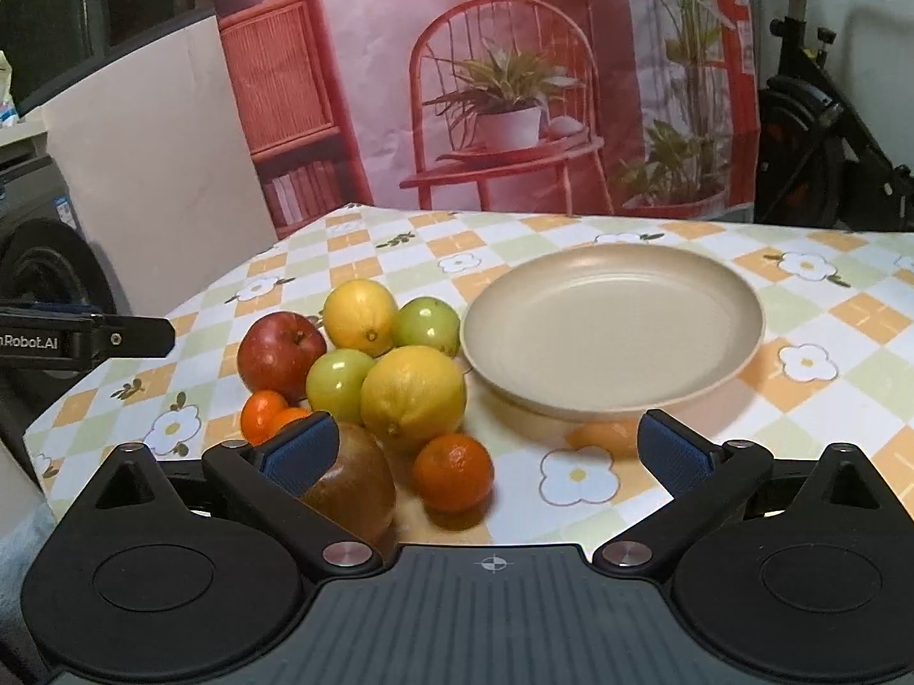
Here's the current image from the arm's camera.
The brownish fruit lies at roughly 17.6 centimeters from the camera.
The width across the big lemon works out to 5.3 centimeters.
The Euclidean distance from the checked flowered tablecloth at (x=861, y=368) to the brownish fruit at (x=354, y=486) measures 29.4 centimeters.
